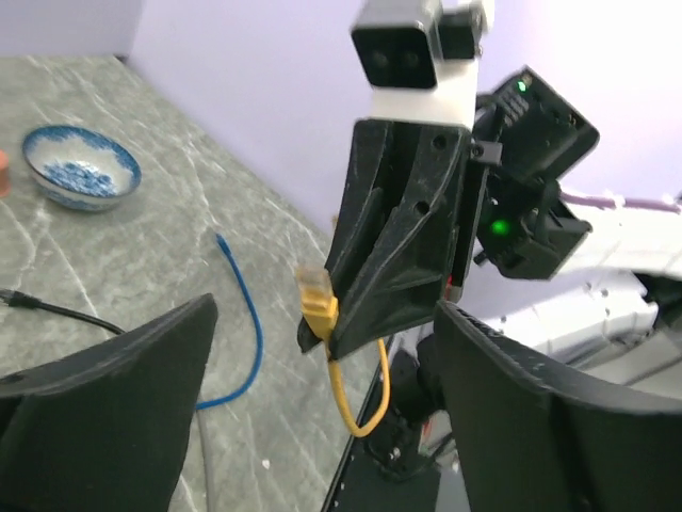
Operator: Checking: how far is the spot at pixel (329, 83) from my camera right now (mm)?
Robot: That's 706 mm.
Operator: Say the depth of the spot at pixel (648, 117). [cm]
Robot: Approximately 58.8 cm.
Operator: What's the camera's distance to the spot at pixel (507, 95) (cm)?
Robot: Maybe 26.0 cm.
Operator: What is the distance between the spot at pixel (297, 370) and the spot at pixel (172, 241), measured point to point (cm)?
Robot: Somewhere around 23.4 cm.
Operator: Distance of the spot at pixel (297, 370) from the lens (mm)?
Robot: It's 523 mm away.
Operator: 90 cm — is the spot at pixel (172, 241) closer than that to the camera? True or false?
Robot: True
